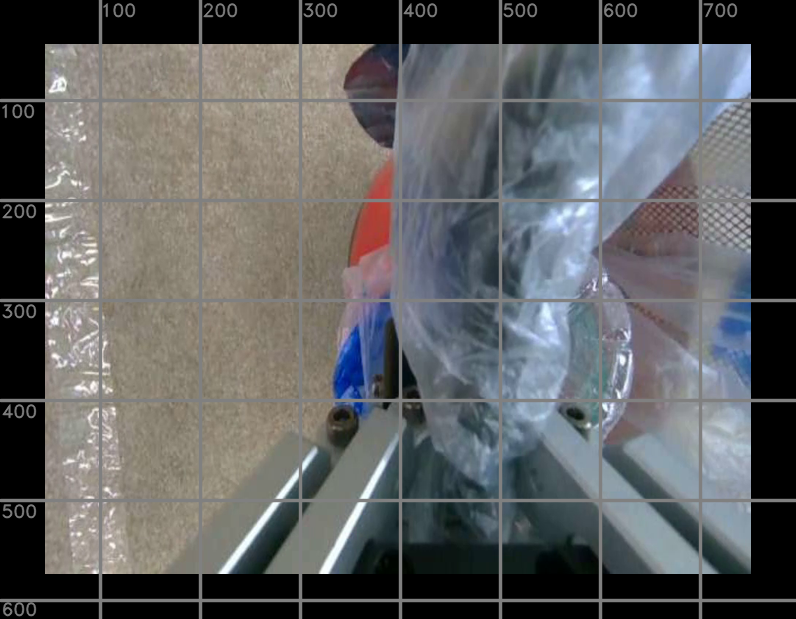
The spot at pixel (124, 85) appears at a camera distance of 324 millimetres.
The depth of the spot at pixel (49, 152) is 307 millimetres.
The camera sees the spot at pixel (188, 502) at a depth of 337 millimetres.
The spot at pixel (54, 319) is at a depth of 307 millimetres.
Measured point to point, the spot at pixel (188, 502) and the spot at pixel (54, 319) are 167 millimetres apart.
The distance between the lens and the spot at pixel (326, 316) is 378 millimetres.
